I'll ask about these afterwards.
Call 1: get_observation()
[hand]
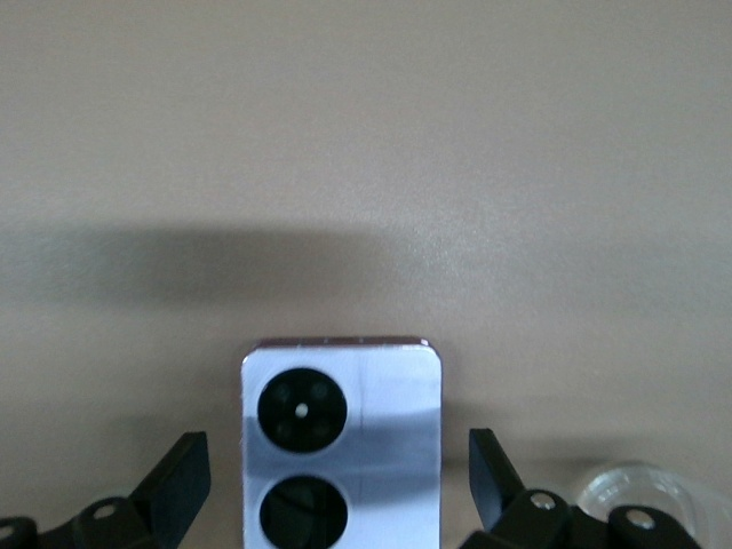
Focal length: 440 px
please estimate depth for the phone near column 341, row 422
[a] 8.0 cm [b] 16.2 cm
[b] 16.2 cm
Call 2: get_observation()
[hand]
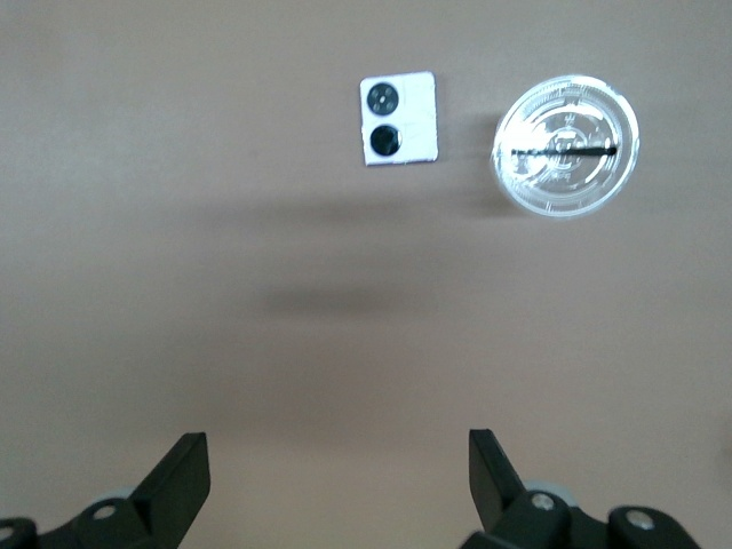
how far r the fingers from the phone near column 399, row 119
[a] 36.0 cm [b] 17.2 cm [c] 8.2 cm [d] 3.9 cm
[a] 36.0 cm
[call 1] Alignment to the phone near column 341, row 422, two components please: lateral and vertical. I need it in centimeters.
right by 0.1 cm / up by 0.6 cm
